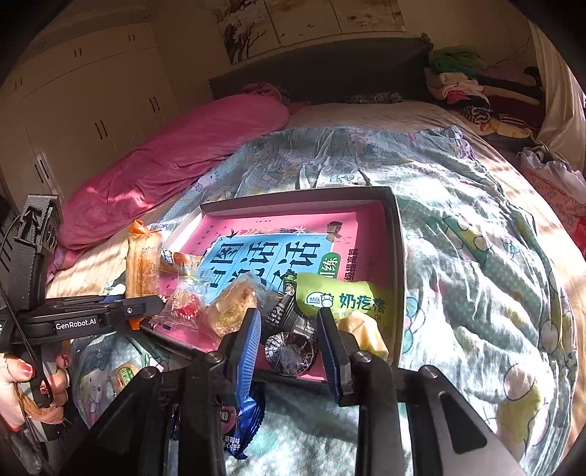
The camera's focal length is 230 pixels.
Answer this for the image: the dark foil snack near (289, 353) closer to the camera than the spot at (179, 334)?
yes
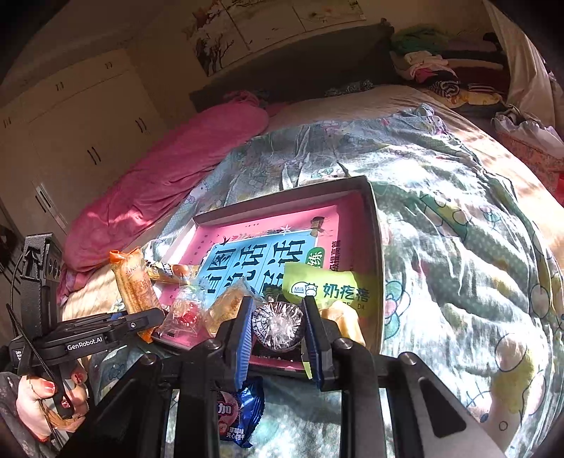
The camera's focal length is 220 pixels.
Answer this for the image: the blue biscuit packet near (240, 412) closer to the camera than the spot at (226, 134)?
yes
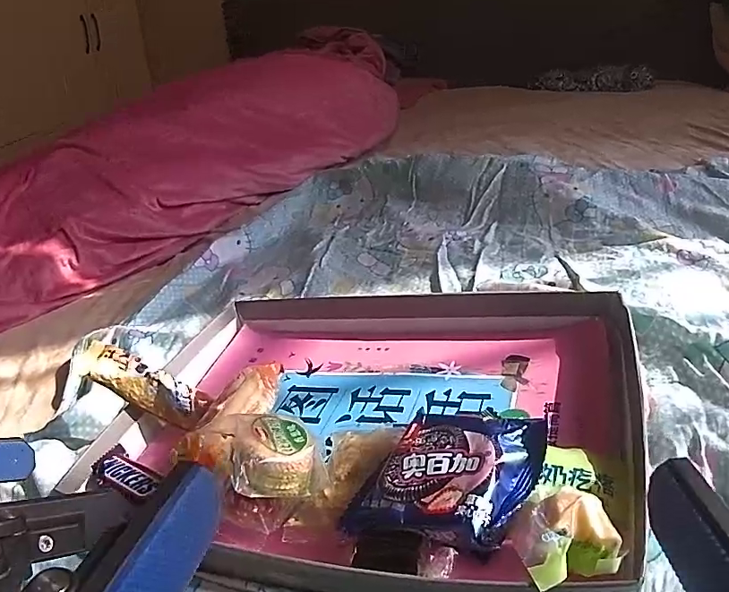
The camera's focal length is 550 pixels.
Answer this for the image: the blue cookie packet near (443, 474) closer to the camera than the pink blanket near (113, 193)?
yes
